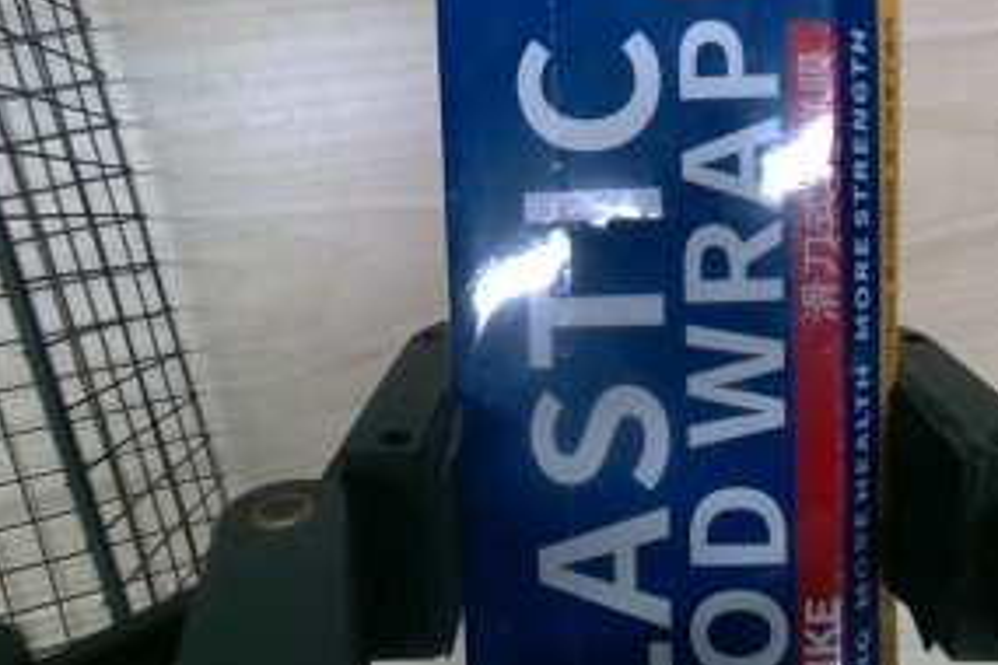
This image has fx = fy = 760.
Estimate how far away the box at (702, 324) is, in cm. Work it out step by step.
Real span ≈ 4.4 cm
Endpoints: (453, 329), (877, 321)
Apparent span = √((877 − 453)² + (329 − 321)²) = 424 px
Distance = focal length × real span / apparent span = 760 × 4.4 / 424 = 7.9 cm
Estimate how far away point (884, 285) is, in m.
0.08
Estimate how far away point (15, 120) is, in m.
0.20
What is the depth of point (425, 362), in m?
0.09
